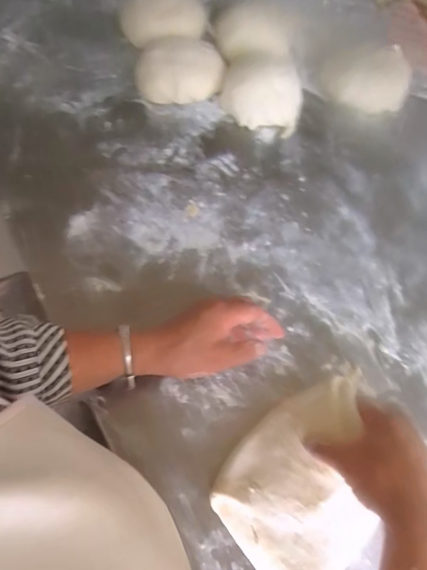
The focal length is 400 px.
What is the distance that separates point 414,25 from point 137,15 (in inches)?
18.06

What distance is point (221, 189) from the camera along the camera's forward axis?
571 millimetres

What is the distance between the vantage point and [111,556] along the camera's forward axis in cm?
20.7

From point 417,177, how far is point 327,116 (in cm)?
16.5

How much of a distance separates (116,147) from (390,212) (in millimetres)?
408

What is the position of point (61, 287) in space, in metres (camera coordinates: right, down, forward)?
(-0.189, 0.003, 0.495)

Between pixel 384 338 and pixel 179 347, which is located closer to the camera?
pixel 179 347

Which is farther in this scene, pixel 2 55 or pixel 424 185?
pixel 2 55

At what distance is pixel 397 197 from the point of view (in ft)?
1.906

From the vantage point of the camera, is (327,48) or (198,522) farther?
(327,48)

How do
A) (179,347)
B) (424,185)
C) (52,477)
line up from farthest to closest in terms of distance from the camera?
(424,185) > (179,347) > (52,477)

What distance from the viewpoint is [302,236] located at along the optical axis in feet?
1.812

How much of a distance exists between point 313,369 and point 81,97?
534mm

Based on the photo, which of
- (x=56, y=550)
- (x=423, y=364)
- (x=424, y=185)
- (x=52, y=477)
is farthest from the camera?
(x=424, y=185)

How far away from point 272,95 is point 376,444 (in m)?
0.482

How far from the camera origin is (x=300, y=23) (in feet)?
2.286

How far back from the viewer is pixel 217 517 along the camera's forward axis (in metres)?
0.407

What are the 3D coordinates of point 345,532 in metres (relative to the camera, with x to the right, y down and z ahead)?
(0.129, 0.242, 0.390)

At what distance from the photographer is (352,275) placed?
533mm

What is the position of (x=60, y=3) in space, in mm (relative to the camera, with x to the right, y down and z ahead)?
(-277, -509, 726)

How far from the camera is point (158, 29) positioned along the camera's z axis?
667 mm

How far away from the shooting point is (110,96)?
2.111 feet

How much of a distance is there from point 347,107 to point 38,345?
1.870 ft
